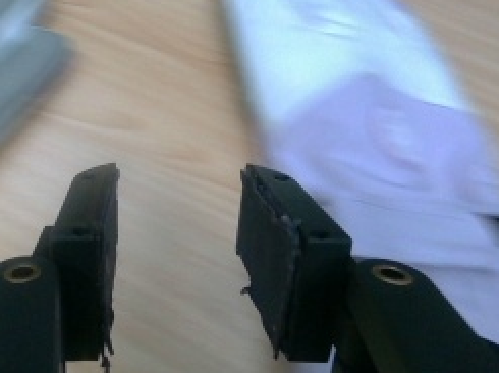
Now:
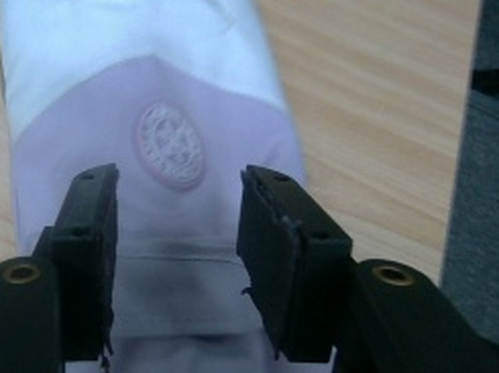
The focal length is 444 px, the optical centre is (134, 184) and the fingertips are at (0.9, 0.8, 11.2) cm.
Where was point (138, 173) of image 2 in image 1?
[380, 159]
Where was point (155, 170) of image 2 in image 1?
[394, 157]
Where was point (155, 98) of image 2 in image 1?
[378, 105]
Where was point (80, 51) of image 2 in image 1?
[318, 68]
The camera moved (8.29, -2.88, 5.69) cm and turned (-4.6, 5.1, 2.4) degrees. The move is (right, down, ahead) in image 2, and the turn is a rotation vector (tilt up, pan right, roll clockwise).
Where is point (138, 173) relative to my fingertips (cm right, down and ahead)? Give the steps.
Same point in image 1: (380, 159)
Lens distortion: small
Without the rotation = (380, 159) rotated by (4.6, -5.1, -2.4) degrees = (331, 116)
Parallax in x = 331 - 138 = 193 px
Pixels from centre = 331 - 134 = 197 px
Depth = (focal length * move right - pixels from centre * move ahead) / parallax = (444 * 8.29 - 197 * 5.69) / 193 = (3680.76 - 1120.93) / 193 = 2559.83 / 193 = 13.3 cm
Right of the camera = (x - centre x) * depth / focal length = (138 - 134) * 13.3 / 444 = 0.1 cm
Down from the camera = (y - centre y) * depth / focal length = (173 - 184) * 13.3 / 444 = -0.3 cm
Offset = (right, down, depth) - fingertips = (0.1, -0.3, 13.3) - (0.9, 0.8, 11.2) = (-0.8, -1.1, 2.1) cm
If I closed now, would that point be between the fingertips? no
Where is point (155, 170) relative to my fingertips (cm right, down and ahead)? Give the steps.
Same point in image 1: (394, 157)
Lens distortion: small
Without the rotation = (394, 157) rotated by (4.6, -5.1, -2.4) degrees = (343, 113)
Parallax in x = 343 - 155 = 188 px
Pixels from centre = 343 - 134 = 209 px
Depth = (focal length * move right - pixels from centre * move ahead) / parallax = (444 * 8.29 - 209 * 5.69) / 188 = (3680.76 - 1189.21) / 188 = 2491.55 / 188 = 13.3 cm
Right of the camera = (x - centre x) * depth / focal length = (155 - 134) * 13.3 / 444 = 0.6 cm
Down from the camera = (y - centre y) * depth / focal length = (170 - 184) * 13.3 / 444 = -0.4 cm
Offset = (right, down, depth) - fingertips = (0.6, -0.4, 13.3) - (0.9, 0.8, 11.2) = (-0.3, -1.2, 2.1) cm
If I closed now, would that point be between the fingertips? no
